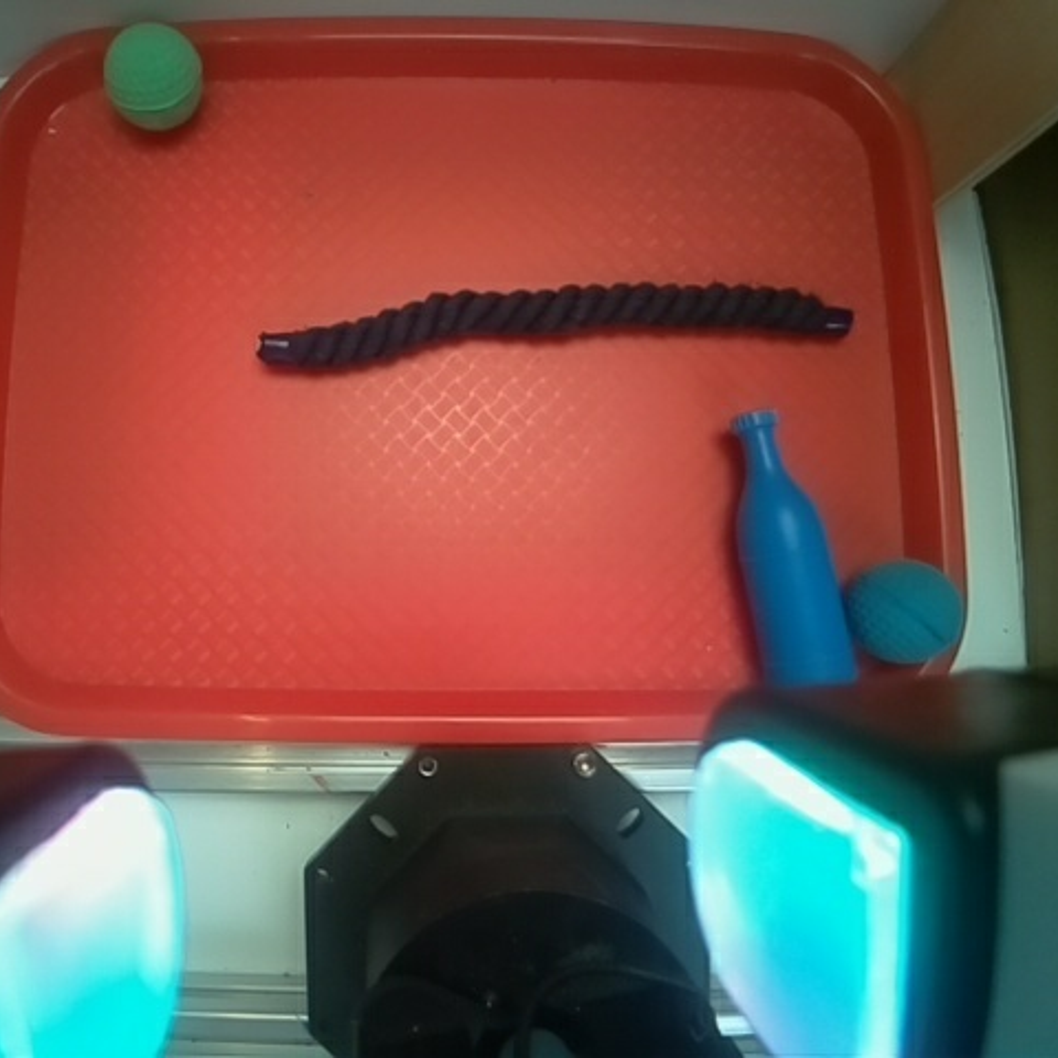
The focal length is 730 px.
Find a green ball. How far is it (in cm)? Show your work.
Pixel: (153, 78)
Edges: (104, 77), (201, 77)
Size in pixels = 201 − 104 = 97 px
True size ≈ 4.0 cm
Depth = focal length × true size / size in pixels = 730 × 4.0 / 97 = 30.1 cm
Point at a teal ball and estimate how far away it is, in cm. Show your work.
Pixel: (902, 611)
Edges: (847, 612), (964, 612)
Size in pixels = 964 − 847 = 117 px
True size ≈ 4.4 cm
Depth = focal length × true size / size in pixels = 730 × 4.4 / 117 = 27.5 cm
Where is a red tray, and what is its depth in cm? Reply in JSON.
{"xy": [430, 574], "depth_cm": 29.8}
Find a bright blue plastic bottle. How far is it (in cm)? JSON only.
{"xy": [790, 565], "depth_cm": 27.4}
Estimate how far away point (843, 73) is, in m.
0.300
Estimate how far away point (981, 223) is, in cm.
32.2
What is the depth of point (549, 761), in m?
0.285
